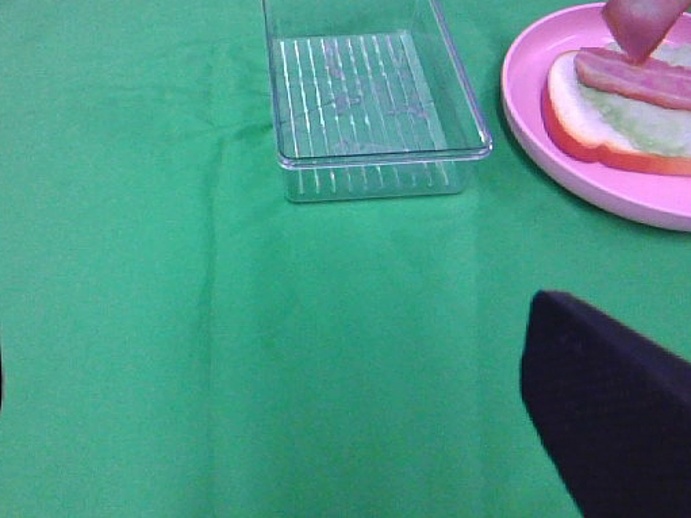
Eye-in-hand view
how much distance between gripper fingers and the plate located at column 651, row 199 40.8 cm
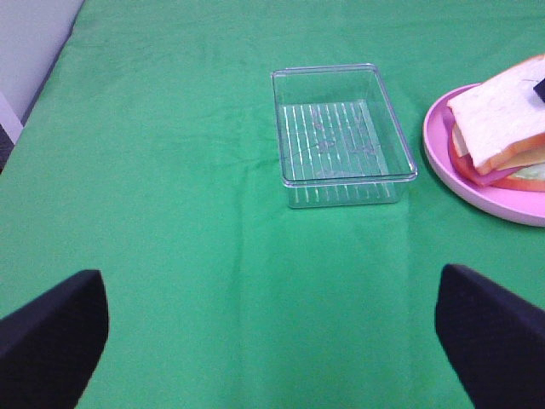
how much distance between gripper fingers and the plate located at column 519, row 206 40.9 cm
